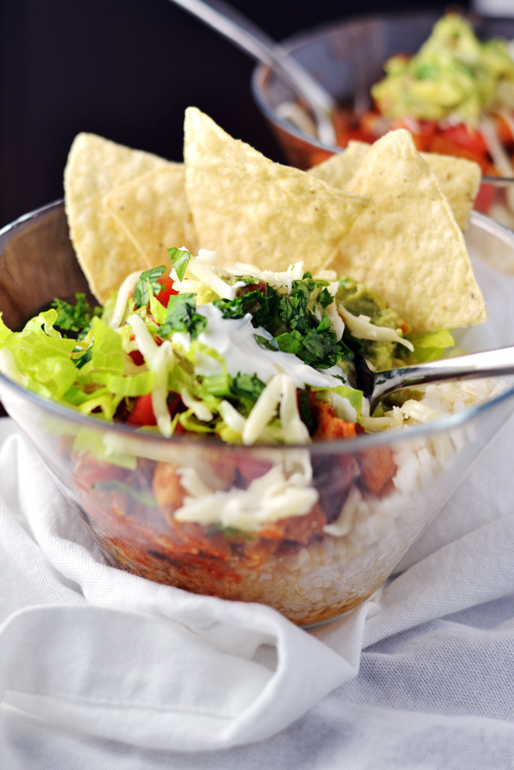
[request] Can I get the width of the tortilla chip at pixel (409, 240), in millimeters? Digits only.
[reply] 41
[request] Please tell me whether the red tomato piece at pixel (147, 410) or the shredded cheese at pixel (371, 329) is farther from the camera.
[reply] shredded cheese
